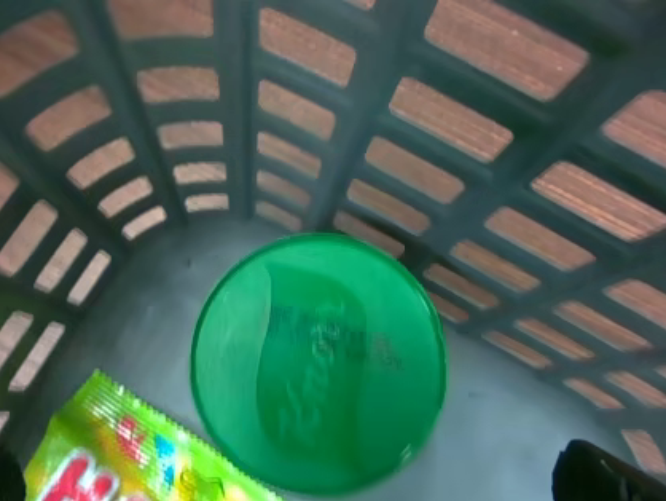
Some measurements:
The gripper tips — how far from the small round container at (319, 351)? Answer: 4.0 centimeters
